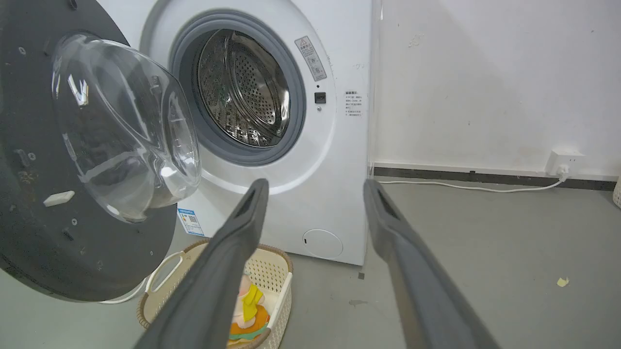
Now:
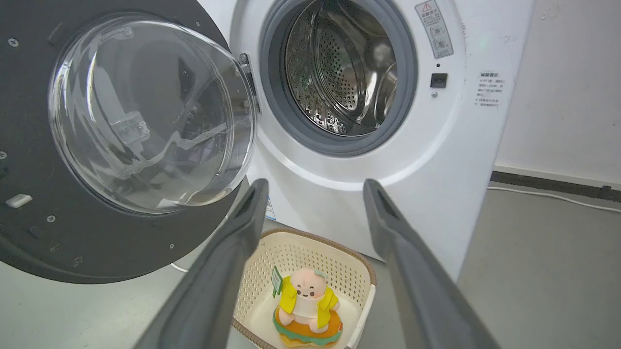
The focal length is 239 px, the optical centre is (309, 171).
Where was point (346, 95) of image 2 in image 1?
[265, 111]
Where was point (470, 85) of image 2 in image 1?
[340, 101]
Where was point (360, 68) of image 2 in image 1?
[273, 87]
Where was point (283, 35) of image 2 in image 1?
[193, 59]
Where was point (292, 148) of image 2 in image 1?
[211, 161]
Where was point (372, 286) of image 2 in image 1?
[289, 273]
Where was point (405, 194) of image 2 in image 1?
[311, 191]
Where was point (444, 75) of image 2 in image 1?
[323, 94]
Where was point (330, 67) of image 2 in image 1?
[247, 86]
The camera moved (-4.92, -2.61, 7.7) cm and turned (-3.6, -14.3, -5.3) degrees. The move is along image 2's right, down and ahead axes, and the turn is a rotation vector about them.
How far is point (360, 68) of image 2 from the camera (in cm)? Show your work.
In image 1: (273, 87)
Lens distortion: small
With the camera's turn undone = (273, 87) rotated by (3.6, 14.3, 5.3) degrees = (342, 70)
Disparity in x = 342 - 360 = -18 px
Pixels from centre = 342 - 309 = 33 px
Depth = (focal length * move right - pixels from centre * move ahead) / disparity = (239 * (-4.92) - 33 * 7.7) / (-18) = (-1175.88 - 254.1) / (-18) = -1429.98 / (-18) = 79.4 cm
